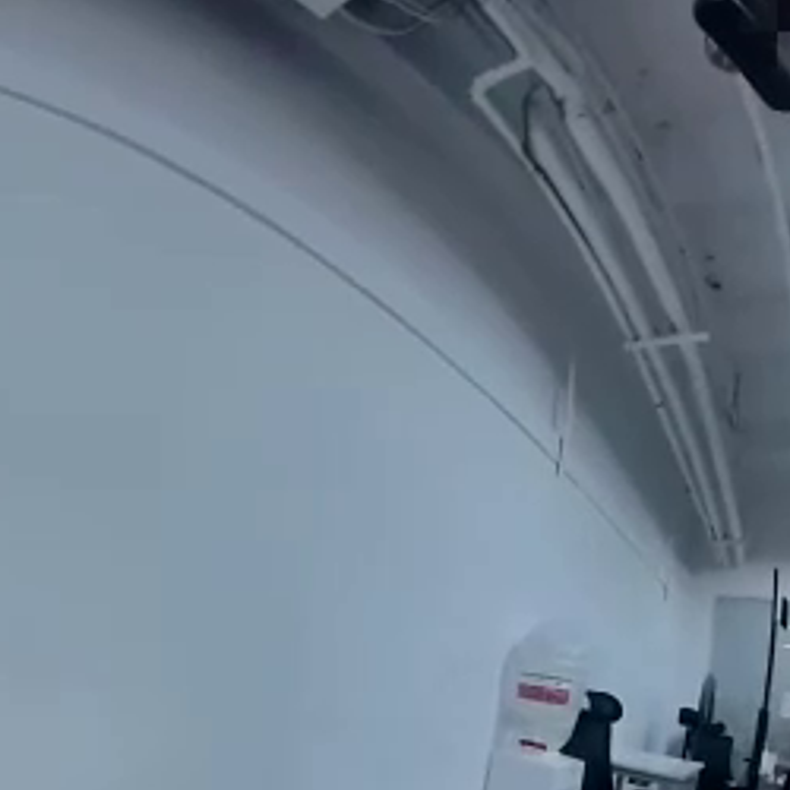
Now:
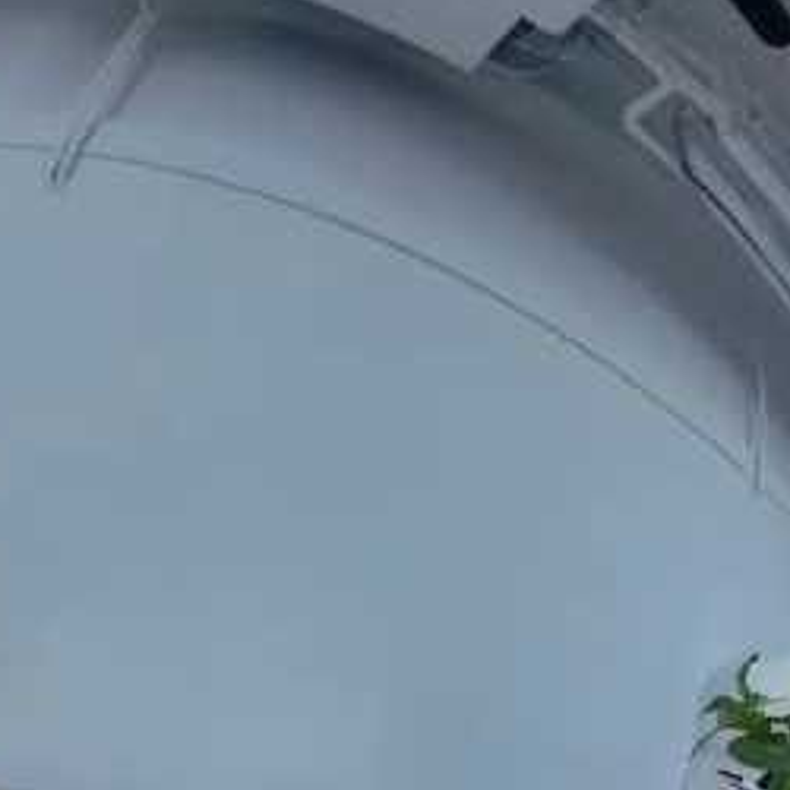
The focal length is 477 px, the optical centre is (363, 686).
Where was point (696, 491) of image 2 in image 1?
[500, 471]
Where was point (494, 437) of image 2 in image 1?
[286, 396]
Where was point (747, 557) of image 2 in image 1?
[547, 538]
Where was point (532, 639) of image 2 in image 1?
[324, 618]
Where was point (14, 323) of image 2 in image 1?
out of view
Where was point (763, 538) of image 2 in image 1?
[563, 521]
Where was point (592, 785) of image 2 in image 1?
[396, 767]
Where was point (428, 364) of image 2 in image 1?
[216, 310]
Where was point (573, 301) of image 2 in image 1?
[389, 266]
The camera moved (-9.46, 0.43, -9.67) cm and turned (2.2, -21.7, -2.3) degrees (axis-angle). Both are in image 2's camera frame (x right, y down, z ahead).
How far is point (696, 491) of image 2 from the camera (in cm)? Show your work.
Same point in image 1: (500, 471)
Lens distortion: too large to triangulate
Depth by eye ≈ 141.2 cm
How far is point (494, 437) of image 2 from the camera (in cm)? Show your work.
Same point in image 1: (286, 396)
Lens distortion: too large to triangulate
Depth by eye ≈ 106.9 cm
